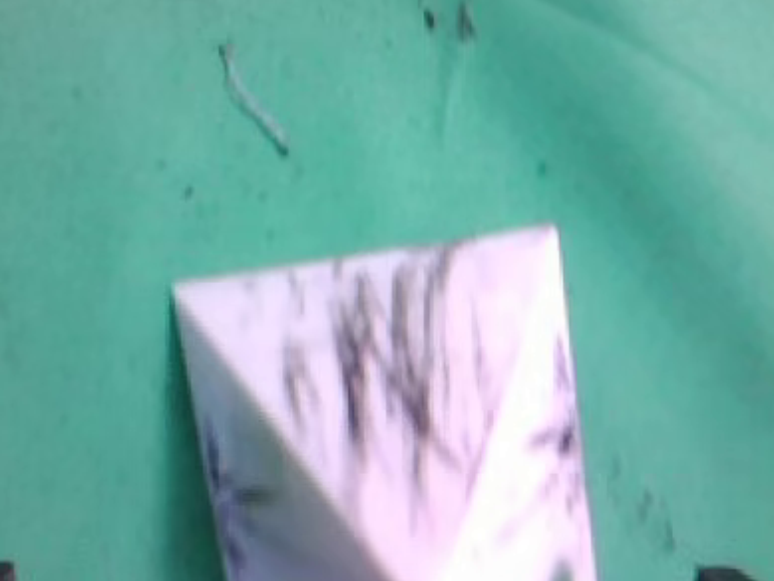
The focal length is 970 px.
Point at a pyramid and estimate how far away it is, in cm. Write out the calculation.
Location: (383, 396)
Edge pixels: (208, 477), (577, 419)
Span in the image = √((577 − 208)² + (477 − 419)²) = 374 px
True span ≈ 5.8 cm
Distance from the camera = focal length × true span / span in the image = 970 × 5.8 / 374 = 15.0 cm
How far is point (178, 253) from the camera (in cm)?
15.7
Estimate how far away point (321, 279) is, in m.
0.140
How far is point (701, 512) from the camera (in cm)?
16.8
